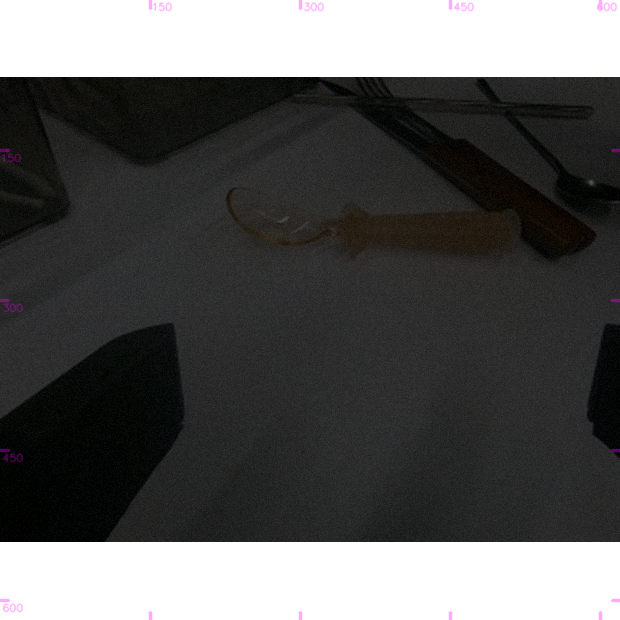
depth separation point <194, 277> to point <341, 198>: 4.2 cm
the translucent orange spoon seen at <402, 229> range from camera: 18.2 cm
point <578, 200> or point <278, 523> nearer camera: Point <278, 523>
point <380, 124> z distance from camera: 25.4 cm
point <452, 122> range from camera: 27.6 cm
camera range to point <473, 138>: 26.4 cm
